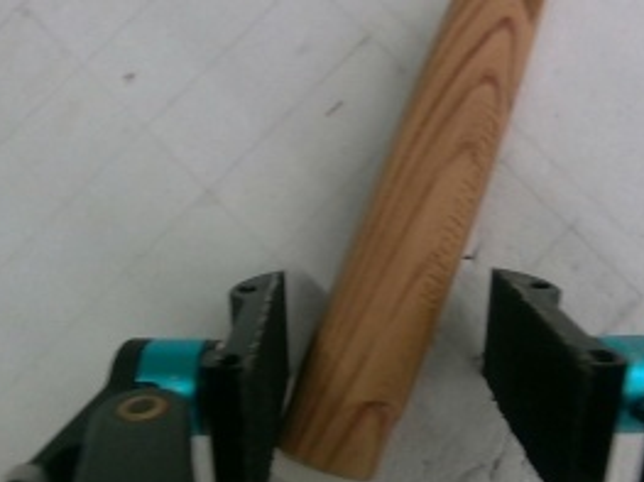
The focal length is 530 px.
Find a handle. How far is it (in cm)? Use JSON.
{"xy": [415, 245], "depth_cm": 8.8}
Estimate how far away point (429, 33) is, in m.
0.108
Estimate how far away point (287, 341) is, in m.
0.093
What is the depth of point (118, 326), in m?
0.104
